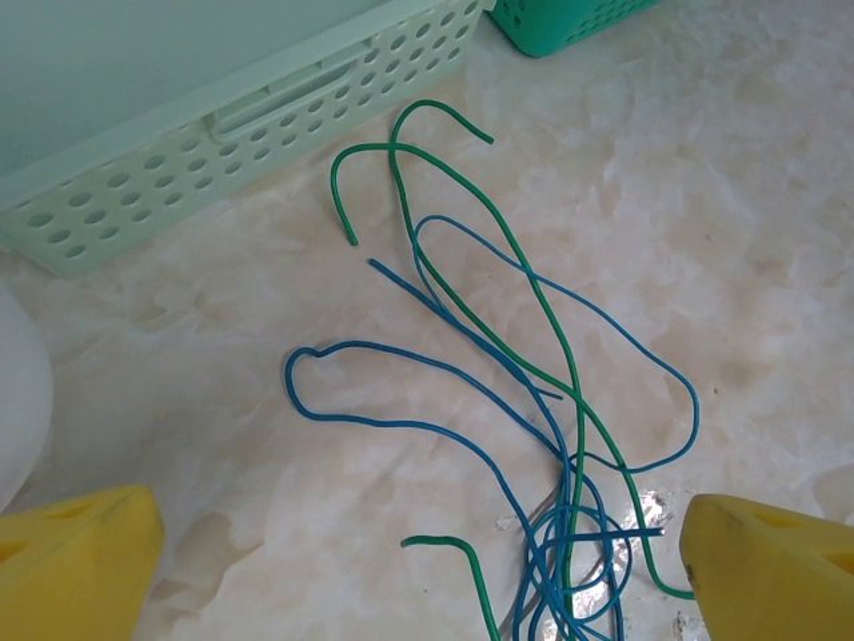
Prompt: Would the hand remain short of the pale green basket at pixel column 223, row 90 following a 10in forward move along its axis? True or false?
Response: False

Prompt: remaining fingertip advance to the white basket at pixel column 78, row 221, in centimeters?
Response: 12.6cm or so.

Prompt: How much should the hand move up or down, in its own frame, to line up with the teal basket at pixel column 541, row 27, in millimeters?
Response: Move the gripper 93mm up.

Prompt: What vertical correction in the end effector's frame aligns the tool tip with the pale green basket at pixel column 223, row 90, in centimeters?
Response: It's 6.6cm up in the gripper's frame.

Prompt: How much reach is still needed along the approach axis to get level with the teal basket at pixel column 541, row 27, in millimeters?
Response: Approx. 264mm.

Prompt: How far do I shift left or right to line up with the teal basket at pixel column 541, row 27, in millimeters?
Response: I'd say 65mm right.

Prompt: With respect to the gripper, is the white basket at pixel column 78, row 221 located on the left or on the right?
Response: Left, judging by the image.

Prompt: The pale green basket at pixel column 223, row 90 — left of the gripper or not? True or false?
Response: True

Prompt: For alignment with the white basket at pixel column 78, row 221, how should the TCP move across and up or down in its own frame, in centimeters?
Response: Move 13.2cm left and 2.0cm up.

